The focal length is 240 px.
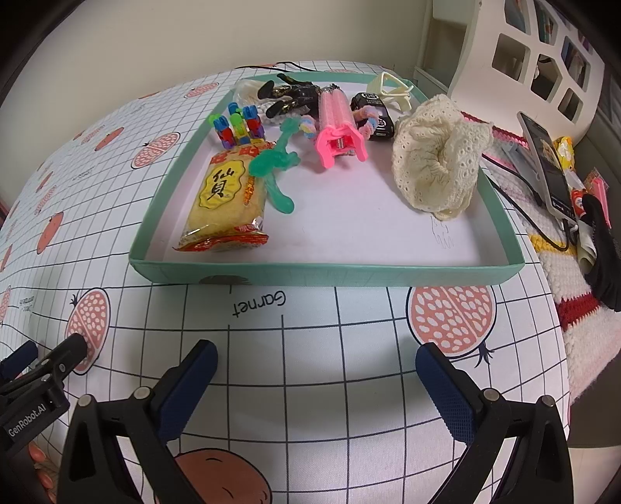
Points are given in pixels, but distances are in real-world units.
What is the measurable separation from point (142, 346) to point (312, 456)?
11.2 cm

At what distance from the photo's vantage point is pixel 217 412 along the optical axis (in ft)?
0.32

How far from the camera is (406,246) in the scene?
0.14 metres

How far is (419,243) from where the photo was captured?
138 mm

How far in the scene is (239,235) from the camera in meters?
0.12

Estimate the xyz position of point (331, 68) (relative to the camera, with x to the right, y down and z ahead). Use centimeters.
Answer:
(3.2, -38.9, 32.8)

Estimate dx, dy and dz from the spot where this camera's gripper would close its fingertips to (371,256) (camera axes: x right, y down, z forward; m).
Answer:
(0.031, -0.046, 0.004)

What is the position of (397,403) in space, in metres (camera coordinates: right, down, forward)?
(0.040, 0.063, 0.099)

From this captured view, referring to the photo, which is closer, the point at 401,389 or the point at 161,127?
the point at 401,389

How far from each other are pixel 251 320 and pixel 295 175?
108 millimetres

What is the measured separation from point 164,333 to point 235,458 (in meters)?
0.08

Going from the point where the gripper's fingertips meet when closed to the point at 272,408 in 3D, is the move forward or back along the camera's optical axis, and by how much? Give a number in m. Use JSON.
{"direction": "back", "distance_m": 0.030}

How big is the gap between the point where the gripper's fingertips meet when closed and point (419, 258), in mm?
77

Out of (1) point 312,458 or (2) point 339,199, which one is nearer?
(1) point 312,458

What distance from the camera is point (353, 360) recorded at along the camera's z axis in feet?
0.36

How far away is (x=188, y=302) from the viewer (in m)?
0.12

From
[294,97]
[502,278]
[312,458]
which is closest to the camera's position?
[312,458]

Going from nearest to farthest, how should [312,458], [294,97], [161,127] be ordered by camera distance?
[312,458]
[294,97]
[161,127]

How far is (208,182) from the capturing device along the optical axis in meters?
0.13

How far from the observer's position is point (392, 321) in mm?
119

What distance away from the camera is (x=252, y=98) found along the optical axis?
0.615 feet

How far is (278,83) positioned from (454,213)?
0.28 m

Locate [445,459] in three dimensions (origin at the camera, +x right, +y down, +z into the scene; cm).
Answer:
(6.8, 9.7, 8.2)

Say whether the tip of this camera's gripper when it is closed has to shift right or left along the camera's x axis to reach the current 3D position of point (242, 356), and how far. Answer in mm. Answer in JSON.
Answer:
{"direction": "left", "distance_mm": 37}

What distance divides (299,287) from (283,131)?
0.10 meters

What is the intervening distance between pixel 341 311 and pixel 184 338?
8.7 cm
